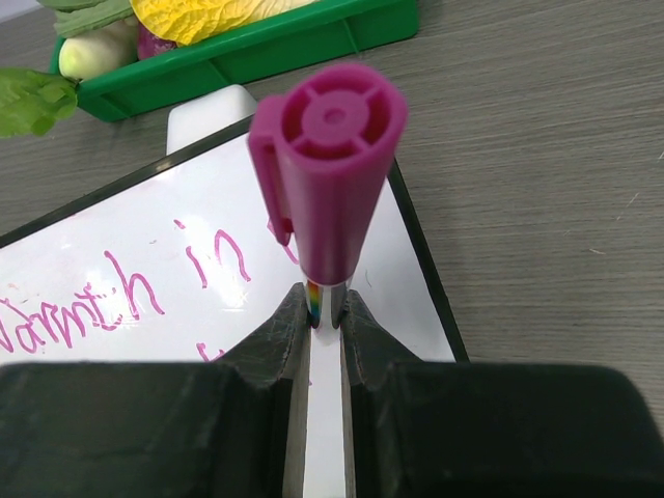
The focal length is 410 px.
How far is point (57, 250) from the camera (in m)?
0.202
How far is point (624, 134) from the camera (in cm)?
24.9
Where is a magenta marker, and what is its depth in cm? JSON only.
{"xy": [324, 139], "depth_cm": 4.7}
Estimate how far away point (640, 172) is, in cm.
24.0
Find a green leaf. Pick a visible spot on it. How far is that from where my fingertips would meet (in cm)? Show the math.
Where the fingertips would meet: at (325, 297), depth ≈ 14.9 cm
Green leaf: at (35, 99), depth ≈ 34.9 cm
Forward = object depth - fingertip depth = 34.9 - 14.9 = 20.0 cm
Right of the fingertips ≈ -25.6 cm
Down from the fingertips ≈ -14.8 cm
Distance = sqrt(forward^2 + right^2 + down^2) = sqrt(20.0^2 + (-25.6)^2 + (-14.8)^2) = 35.7 cm
